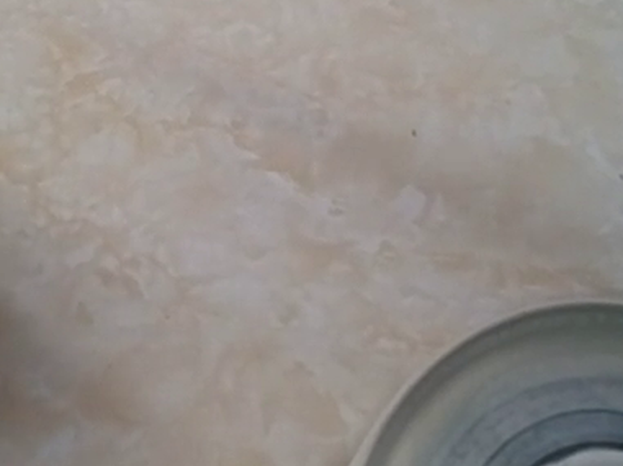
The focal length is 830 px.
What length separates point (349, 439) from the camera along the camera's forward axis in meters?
0.312

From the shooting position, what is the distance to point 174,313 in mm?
336

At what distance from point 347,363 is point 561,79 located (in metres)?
0.172

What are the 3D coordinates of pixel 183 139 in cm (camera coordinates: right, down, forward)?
(-5.8, -4.2, 37.5)

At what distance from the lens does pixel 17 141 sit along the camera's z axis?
1.236ft

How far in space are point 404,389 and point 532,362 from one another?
0.053m

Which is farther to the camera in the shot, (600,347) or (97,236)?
(97,236)

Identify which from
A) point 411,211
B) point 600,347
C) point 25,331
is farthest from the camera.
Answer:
point 411,211

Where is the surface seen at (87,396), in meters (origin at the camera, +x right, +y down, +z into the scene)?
(-0.088, 0.065, 0.320)

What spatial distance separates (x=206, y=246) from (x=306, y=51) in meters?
0.112

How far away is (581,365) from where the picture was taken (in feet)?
1.018

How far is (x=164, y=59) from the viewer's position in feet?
1.302

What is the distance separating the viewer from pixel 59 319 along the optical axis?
0.335 m

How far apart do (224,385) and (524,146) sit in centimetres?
16.8

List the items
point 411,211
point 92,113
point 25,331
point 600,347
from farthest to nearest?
point 92,113 > point 411,211 > point 25,331 > point 600,347

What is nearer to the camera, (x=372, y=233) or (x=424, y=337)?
(x=424, y=337)

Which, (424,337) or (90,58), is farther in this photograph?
(90,58)

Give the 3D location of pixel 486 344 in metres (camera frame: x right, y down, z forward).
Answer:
(0.065, 0.041, 0.307)

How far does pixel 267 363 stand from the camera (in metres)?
0.326

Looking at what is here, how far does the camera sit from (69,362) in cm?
32.7

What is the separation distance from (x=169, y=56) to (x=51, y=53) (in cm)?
6.2

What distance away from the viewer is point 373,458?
0.933 ft

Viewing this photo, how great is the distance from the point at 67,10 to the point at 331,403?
245 millimetres
